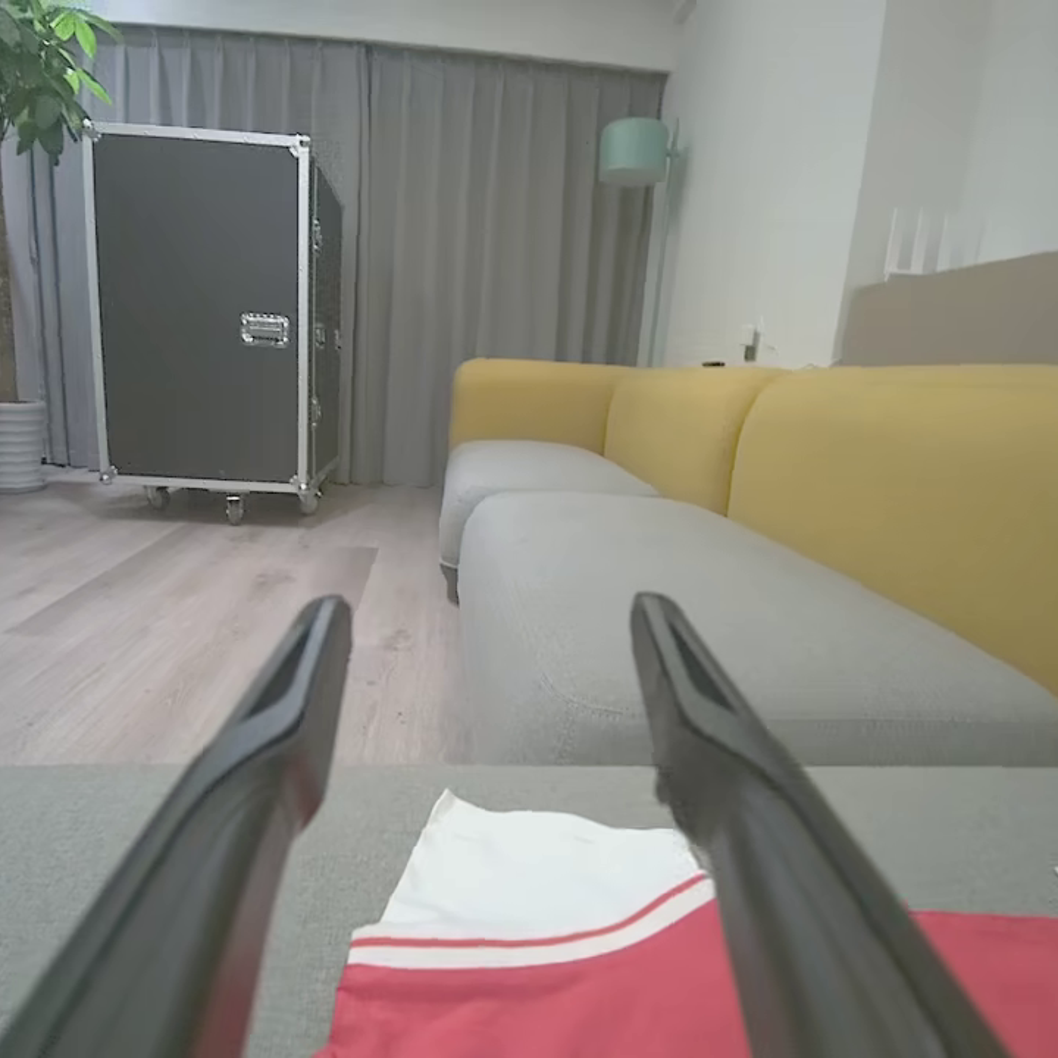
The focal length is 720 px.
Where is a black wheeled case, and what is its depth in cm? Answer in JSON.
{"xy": [207, 309], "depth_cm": 241.6}
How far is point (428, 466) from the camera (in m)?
3.73
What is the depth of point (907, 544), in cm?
103.8
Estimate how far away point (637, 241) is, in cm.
358.3
